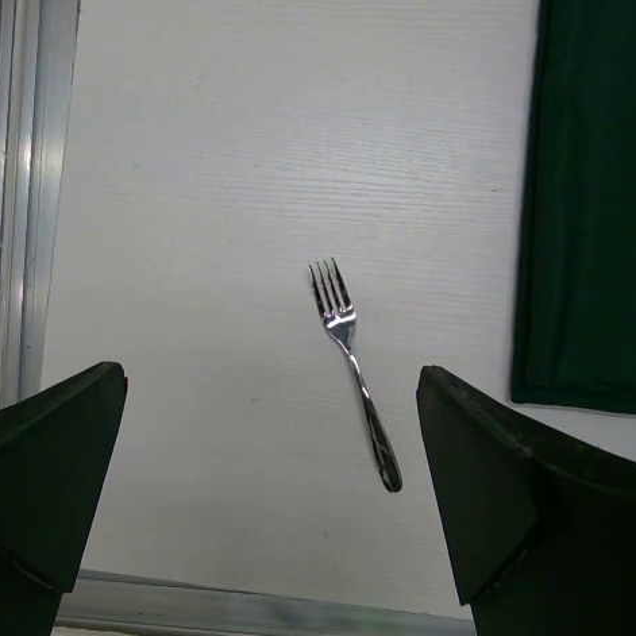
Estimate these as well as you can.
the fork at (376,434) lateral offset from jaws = 6.5 cm to the right
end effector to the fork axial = 8.5 cm
